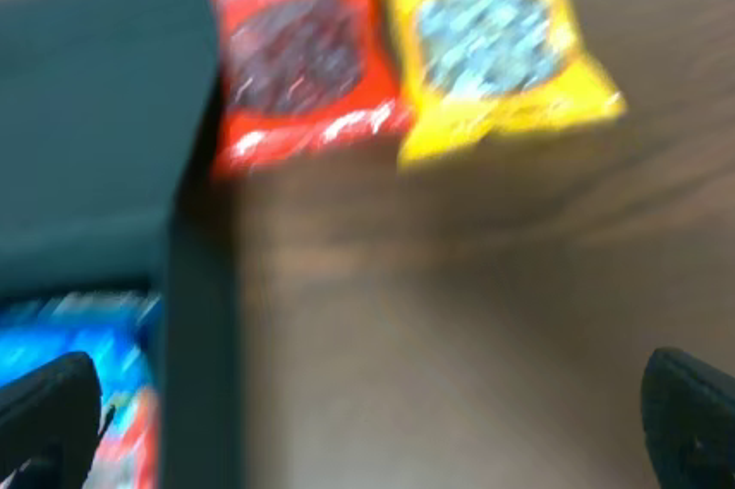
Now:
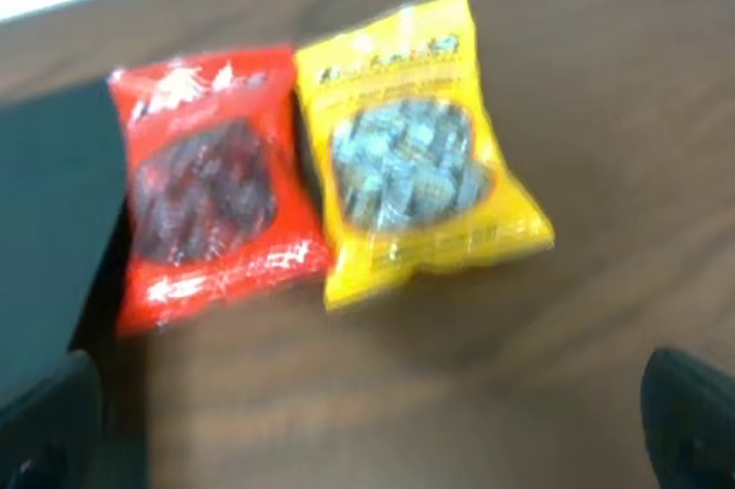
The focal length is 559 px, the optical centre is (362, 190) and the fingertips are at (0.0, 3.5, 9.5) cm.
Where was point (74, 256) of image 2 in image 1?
[178, 104]
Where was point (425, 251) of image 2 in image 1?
[498, 118]
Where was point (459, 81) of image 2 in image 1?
out of view
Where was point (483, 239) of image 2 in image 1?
[555, 110]
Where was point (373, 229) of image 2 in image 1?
[451, 95]
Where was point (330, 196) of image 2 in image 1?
[412, 64]
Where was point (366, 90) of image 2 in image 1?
out of view
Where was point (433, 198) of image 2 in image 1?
[510, 71]
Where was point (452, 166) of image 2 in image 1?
[530, 43]
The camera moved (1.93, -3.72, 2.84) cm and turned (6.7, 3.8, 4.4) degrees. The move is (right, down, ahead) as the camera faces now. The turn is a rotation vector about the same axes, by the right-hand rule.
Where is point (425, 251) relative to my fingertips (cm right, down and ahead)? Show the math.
Same point in image 1: (498, 118)
Lens distortion: small
Corrected for the turn = (498, 118) rotated by (-6.7, -3.8, -4.4) degrees = (455, 176)
Shift in y = 176 - 251 = -75 px
Pixels from centre = 176 - 190 = -14 px
Depth = (focal length * move down - pixels from centre * move ahead) / shift = (559 * (-3.72) - (-14) * 2.84) / (-75) = (-2079.48 - (-39.76)) / (-75) = -2039.72 / (-75) = 27.2 cm
Right of the camera = (x - centre x) * depth / focal length = (425 - 362) * 27.2 / 559 = 3.1 cm
Down from the camera = (y - centre y) * depth / focal length = (251 - 190) * 27.2 / 559 = 3.0 cm
Offset = (right, down, depth) - fingertips = (3.1, 3.0, 27.2) - (0.0, 3.5, 9.5) = (3.1, -0.5, 17.7) cm
Would the fingertips close on that exact spot? no
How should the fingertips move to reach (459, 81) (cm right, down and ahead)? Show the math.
Same point in image 1: out of view, so can't triangulate
Depth by eye: about 31.6 cm
Right of the camera = (x - centre x) * depth / focal length = (459 - 362) * 31.6 / 559 = 5.5 cm
Down from the camera = (y - centre y) * depth / focal length = (81 - 190) * 31.6 / 559 = -6.2 cm
Offset = (right, down, depth) - fingertips = (5.5, -6.2, 31.6) - (0.0, 3.5, 9.5) = (5.5, -9.7, 22.1) cm
Would the fingertips close on that exact spot? no
